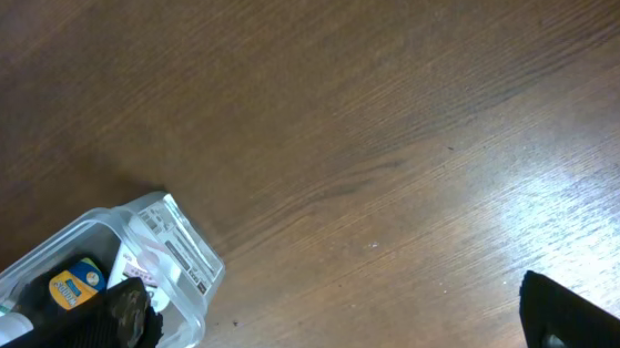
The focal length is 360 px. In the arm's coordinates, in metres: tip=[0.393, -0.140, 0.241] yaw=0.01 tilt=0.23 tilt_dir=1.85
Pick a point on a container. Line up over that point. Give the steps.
Container: pixel (148, 224)
Spot straight below the gripper: (338, 149)
Error right in the picture ≈ -0.157 m
Error up in the picture ≈ -0.056 m
Picture right, in the arm's axes = (cos(yaw), sin(yaw)) = (cos(0.01), sin(0.01)) = (1.000, 0.010)
Picture up, in the arm's axes = (-sin(yaw), cos(yaw)) = (-0.010, 1.000)
Move = error right * picture right + error up * picture up = -0.157 * (1.000, 0.010) + (-0.056) * (-0.010, 1.000) = (-0.156, -0.058) m
Goal = tip + move = (0.393, -0.140) + (-0.156, -0.058) = (0.237, -0.198) m
Length of the move = sqrt((-0.156)^2 + (-0.058)^2) = 0.166 m
Lined up before the move (within 0.02 m)? 0.166 >= 0.02, so no
